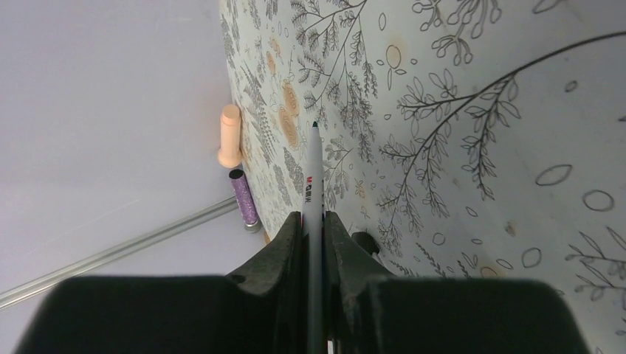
<question>Is point (18, 184) at less than 900 millimeters from the camera?</question>
<answer>yes</answer>
<question>Let me know the depth of the white marker at (313, 173). Answer in millimetres. Just the number.</question>
<answer>156</answer>
<question>How far apart, point to point, are point (156, 37) and the white marker at (313, 173) in millimetres? Just the number.</question>
<answer>331</answer>
<question>Distance of point (390, 189) from the lens in millimetres? Just the number.</question>
<answer>167</answer>
<question>Which is the closer of the two, point (610, 53) or point (391, 105)?</question>
<answer>point (610, 53)</answer>
<question>What is the distance between the camera and point (356, 164) in millimetres? Just the number.</question>
<answer>192</answer>
